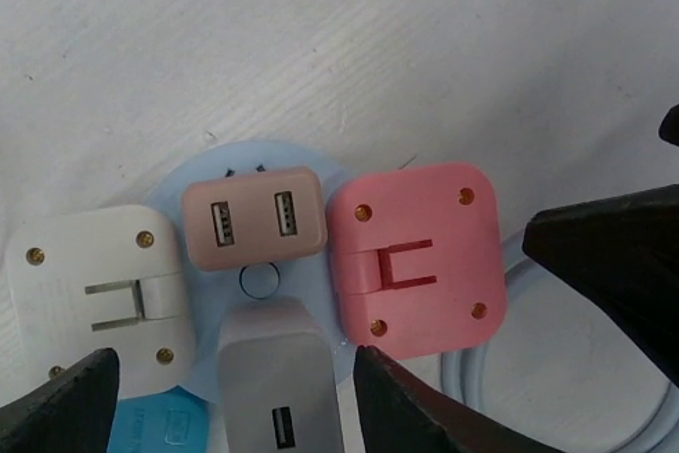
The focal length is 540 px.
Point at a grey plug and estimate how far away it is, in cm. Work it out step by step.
Position in the image: (282, 412)
Opposite edges: (225, 418), (336, 403)
Size in the image = √((336 - 225)² + (418 - 403)²) = 112 px
Physical size ≈ 3.0 cm
Distance from the camera = focal length · physical size / size in the image = 540 · 3.0 / 112 = 14.5 cm
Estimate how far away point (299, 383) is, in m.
0.146
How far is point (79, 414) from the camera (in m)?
0.113
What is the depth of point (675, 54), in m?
0.226
